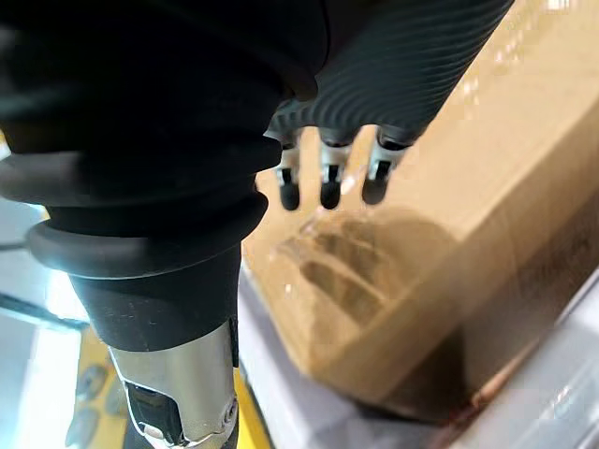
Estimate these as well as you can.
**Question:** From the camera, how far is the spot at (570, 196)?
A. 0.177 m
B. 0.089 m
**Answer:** A.

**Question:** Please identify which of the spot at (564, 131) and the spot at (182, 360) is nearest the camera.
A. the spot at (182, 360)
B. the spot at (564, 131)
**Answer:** A.

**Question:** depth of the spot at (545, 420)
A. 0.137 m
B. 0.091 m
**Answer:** A.

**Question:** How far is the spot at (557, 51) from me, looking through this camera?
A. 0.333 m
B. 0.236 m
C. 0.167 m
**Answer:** C.

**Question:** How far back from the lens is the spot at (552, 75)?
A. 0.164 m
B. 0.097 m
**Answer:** A.

